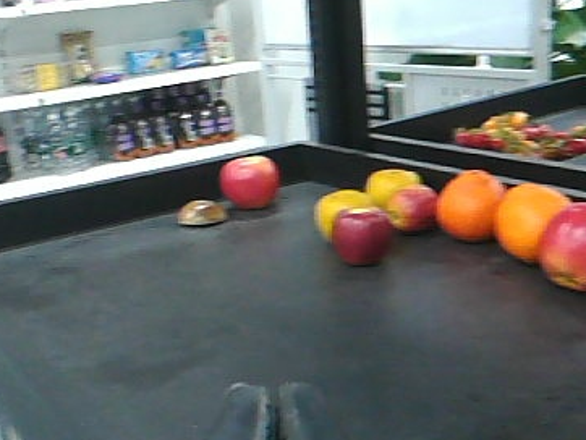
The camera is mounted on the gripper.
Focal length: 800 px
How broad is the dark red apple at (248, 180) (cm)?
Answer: 9.5
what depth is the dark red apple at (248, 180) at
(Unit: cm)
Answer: 128.3
